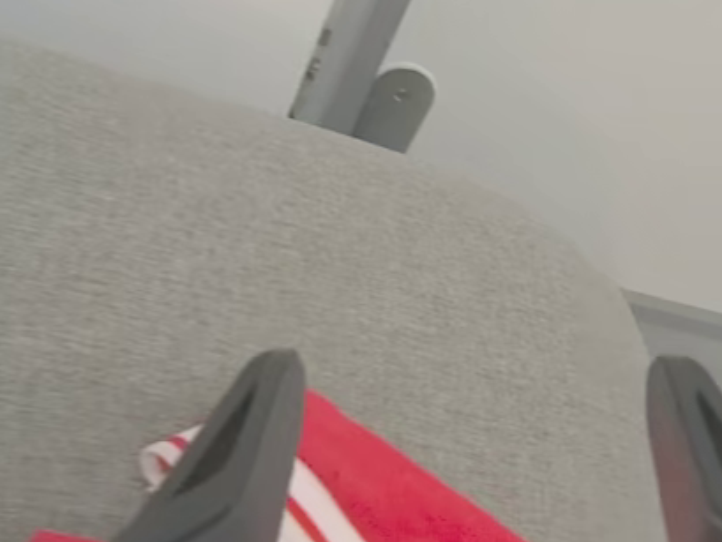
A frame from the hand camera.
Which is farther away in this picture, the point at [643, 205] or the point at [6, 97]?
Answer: the point at [643, 205]
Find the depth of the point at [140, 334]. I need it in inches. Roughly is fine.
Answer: about 11 in
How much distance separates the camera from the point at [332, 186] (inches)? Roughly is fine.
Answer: about 14 in
